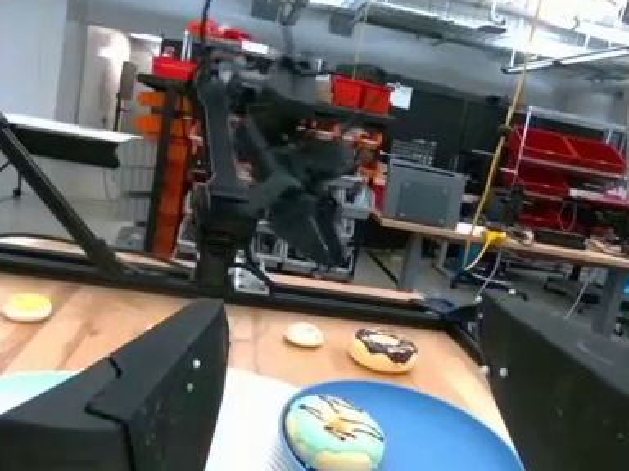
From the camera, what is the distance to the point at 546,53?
16.235ft

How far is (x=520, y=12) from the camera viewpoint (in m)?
4.631

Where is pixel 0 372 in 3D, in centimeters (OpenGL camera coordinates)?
(-28.5, -12.4, -47.4)

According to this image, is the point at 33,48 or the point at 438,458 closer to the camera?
the point at 438,458

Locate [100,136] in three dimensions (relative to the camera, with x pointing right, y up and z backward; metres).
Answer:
(-1.832, 0.850, -4.454)

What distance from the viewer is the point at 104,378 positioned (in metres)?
0.067

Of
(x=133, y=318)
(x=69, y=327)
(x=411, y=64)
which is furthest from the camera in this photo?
(x=411, y=64)

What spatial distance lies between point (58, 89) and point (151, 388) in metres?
5.375

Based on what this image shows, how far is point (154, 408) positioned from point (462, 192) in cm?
239.6

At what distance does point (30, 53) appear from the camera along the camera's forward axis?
182.76 inches

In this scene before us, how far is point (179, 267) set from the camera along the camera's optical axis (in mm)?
808

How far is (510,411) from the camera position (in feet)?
0.307

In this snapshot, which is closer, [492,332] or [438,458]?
[492,332]

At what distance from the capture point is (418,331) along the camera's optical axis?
79.5 centimetres

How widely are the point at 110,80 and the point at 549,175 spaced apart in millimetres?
3855

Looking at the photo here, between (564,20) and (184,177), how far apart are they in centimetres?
389.0

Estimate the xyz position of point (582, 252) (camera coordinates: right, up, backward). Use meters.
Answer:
(1.185, -0.075, -2.364)

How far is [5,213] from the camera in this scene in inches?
136.57

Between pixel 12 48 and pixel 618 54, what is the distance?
216.17 inches

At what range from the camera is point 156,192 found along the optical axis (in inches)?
101.40

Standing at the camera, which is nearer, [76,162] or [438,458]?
[438,458]

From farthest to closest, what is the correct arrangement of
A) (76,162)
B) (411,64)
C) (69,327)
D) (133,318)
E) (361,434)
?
(411,64)
(76,162)
(133,318)
(69,327)
(361,434)

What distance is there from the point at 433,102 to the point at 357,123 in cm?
228.6
